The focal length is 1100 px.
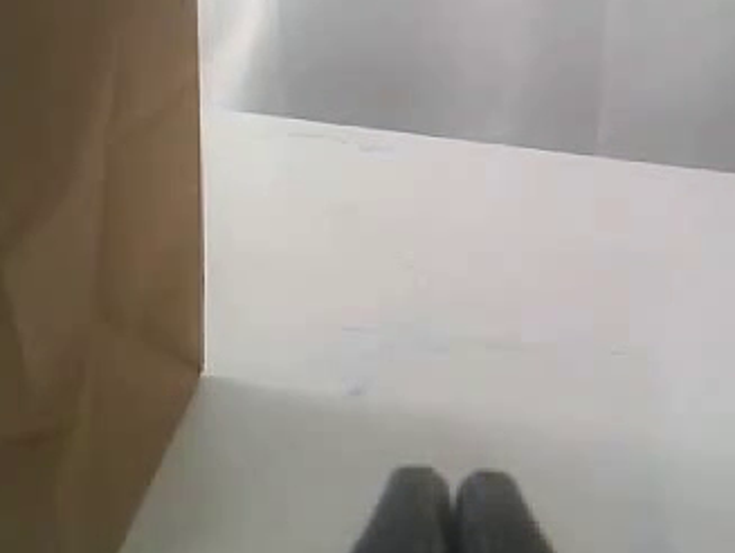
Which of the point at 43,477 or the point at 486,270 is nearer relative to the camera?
the point at 43,477

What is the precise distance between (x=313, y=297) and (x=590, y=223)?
0.616ft

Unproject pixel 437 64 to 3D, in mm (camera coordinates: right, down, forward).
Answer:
(52, -159, 821)

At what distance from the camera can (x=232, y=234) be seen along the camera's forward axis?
2.052ft

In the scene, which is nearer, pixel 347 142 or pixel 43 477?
pixel 43 477

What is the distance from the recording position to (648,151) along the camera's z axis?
81.0cm

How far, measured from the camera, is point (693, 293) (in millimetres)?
576

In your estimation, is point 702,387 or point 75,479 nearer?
point 75,479

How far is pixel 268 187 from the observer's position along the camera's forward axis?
2.256 feet

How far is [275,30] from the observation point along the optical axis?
0.84 meters

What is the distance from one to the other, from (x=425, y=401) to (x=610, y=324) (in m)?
0.12

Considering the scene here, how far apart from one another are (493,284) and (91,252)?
0.913ft

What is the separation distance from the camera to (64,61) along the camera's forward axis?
0.29 meters

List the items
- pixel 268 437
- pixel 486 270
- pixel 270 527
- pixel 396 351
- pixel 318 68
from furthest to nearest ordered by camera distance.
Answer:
pixel 318 68 → pixel 486 270 → pixel 396 351 → pixel 268 437 → pixel 270 527

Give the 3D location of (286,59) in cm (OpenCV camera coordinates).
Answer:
(-6.1, -16.6, 85.1)

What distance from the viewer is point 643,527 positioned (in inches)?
16.28

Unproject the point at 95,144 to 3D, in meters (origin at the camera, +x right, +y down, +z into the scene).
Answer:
(-0.079, -0.038, 0.330)

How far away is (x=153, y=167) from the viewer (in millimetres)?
395

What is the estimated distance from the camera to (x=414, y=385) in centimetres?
49.5

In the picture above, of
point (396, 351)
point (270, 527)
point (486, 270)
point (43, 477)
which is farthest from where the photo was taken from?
point (486, 270)

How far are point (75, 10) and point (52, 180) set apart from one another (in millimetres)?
46

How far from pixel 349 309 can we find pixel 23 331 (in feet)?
0.84

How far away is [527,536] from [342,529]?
318mm
